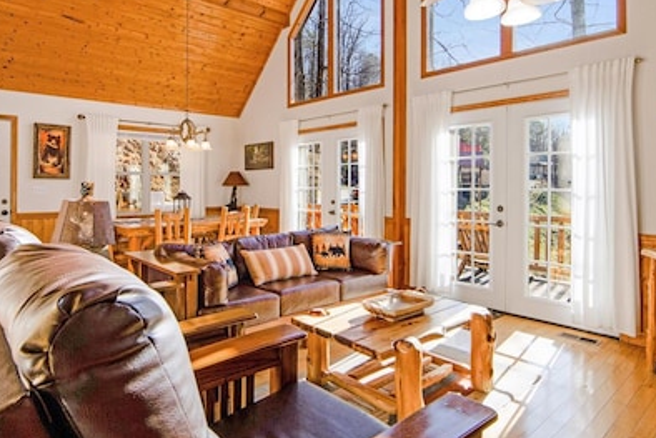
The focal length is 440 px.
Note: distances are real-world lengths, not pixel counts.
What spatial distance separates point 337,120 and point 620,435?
412cm

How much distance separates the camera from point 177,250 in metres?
3.12

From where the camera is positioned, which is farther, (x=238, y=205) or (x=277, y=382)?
(x=238, y=205)

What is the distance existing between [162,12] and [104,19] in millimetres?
647

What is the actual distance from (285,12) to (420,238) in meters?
3.69

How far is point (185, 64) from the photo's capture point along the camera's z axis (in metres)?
5.79

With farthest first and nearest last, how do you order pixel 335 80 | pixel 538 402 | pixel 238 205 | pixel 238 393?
1. pixel 238 205
2. pixel 335 80
3. pixel 538 402
4. pixel 238 393

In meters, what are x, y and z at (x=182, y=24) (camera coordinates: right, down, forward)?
(-1.81, -2.42, 5.25)

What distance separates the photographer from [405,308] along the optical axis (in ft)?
8.34

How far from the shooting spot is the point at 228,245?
347cm

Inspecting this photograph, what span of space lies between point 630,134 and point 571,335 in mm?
1580

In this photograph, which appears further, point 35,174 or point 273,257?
point 35,174

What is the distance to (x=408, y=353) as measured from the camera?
210 centimetres

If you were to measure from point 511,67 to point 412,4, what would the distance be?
4.51 feet

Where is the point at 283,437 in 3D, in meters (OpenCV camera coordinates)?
(-0.13, 0.63, 1.35)

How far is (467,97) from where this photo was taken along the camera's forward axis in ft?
14.0

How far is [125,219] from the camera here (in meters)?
5.86

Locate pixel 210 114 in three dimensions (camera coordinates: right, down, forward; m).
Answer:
(-1.85, -1.66, 6.77)

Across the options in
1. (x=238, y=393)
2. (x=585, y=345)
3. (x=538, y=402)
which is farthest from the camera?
(x=585, y=345)

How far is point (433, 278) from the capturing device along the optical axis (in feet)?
15.0

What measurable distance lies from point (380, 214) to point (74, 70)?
160 inches

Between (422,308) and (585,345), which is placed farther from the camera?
(585,345)

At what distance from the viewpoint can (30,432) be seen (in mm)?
632
